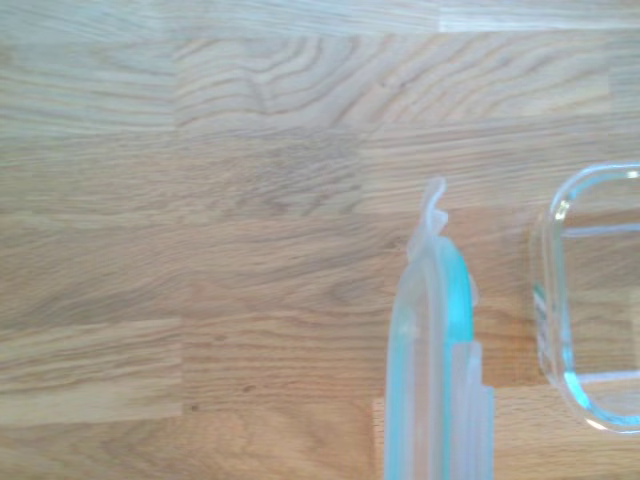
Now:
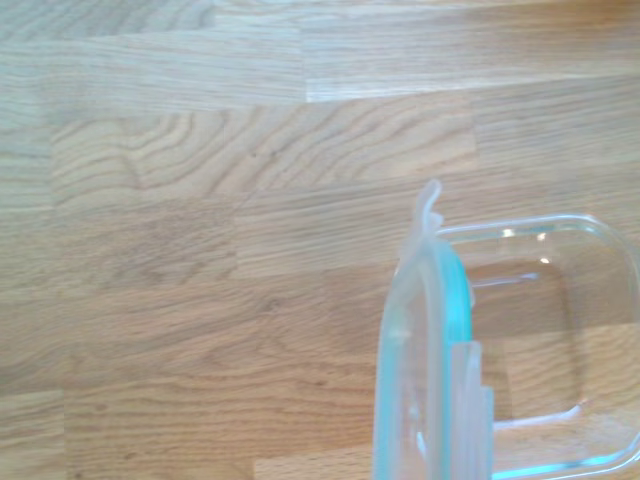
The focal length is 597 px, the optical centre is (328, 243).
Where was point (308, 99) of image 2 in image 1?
[441, 29]
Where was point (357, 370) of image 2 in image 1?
[481, 314]
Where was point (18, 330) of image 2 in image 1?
[137, 253]
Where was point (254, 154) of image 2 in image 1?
[383, 84]
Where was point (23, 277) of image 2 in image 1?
[143, 199]
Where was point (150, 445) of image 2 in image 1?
[270, 378]
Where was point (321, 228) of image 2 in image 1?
[449, 166]
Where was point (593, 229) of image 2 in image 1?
out of view
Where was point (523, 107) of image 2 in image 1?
out of view
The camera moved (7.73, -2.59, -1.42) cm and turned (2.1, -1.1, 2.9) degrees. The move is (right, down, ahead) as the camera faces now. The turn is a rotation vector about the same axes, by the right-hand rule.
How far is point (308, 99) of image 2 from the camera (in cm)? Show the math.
Same point in image 1: (441, 29)
Lens distortion: small
Corrected for the turn = (441, 29) rotated by (-2.1, 1.1, -2.9) degrees = (441, 47)
Parallax in x = 441 - 308 = 133 px
Pixels from centre = 441 - 328 = 113 px
Depth = (focal length * move right - pixels from centre * move ahead) / parallax = (597 * 7.73 - 113 * (-1.42)) / 133 = (4614.81 - (-160.46)) / 133 = 4775.27 / 133 = 35.9 cm
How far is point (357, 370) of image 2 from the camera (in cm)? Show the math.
Same point in image 1: (481, 314)
Lens distortion: small
Corrected for the turn = (481, 314) rotated by (-2.1, 1.1, -2.9) degrees = (498, 328)
Parallax in x = 498 - 357 = 141 px
Pixels from centre = 498 - 328 = 170 px
Depth = (focal length * move right - pixels from centre * move ahead) / parallax = (597 * 7.73 - 170 * (-1.42)) / 141 = (4614.81 - (-241.4)) / 141 = 4856.21 / 141 = 34.4 cm
